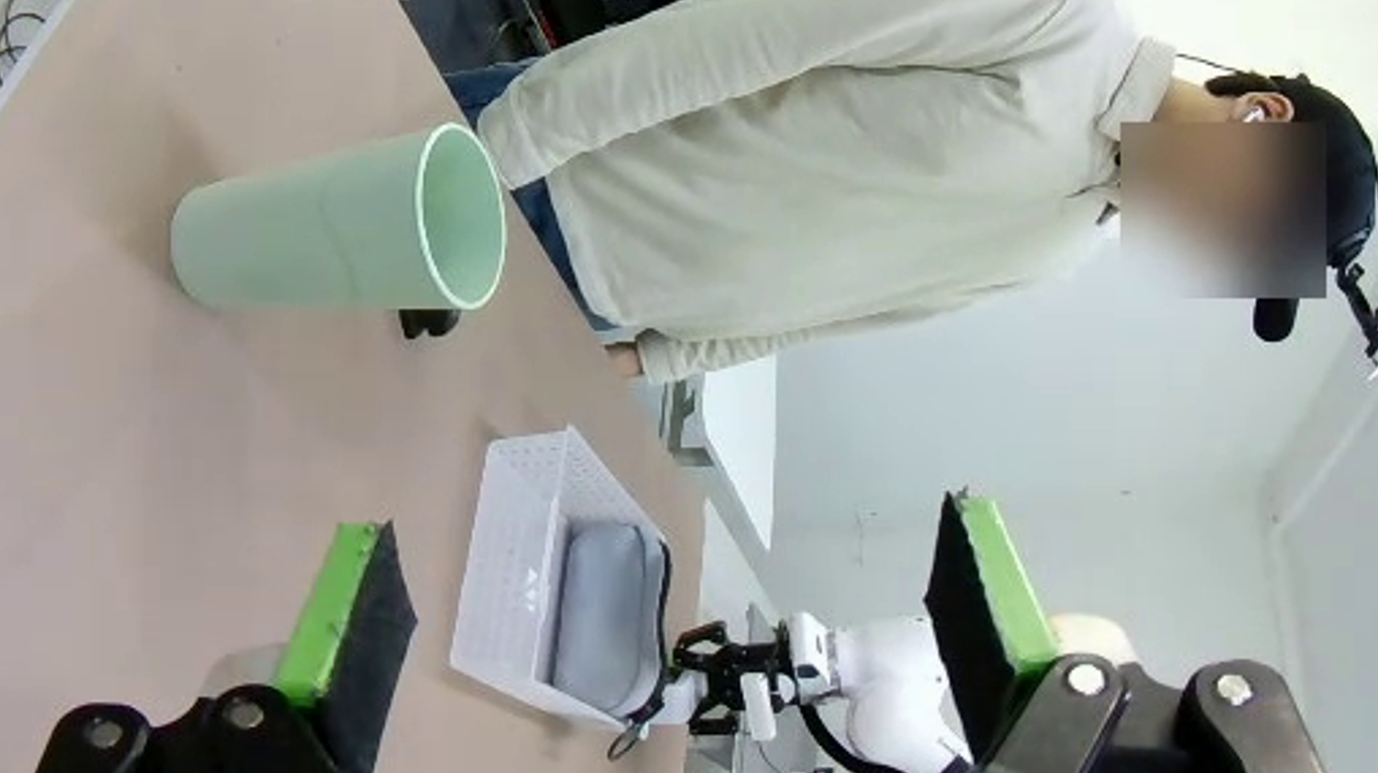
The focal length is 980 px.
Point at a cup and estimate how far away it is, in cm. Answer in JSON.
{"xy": [335, 221], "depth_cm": 43.1}
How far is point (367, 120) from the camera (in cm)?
67.2
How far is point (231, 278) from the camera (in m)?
0.468
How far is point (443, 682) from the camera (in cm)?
68.8
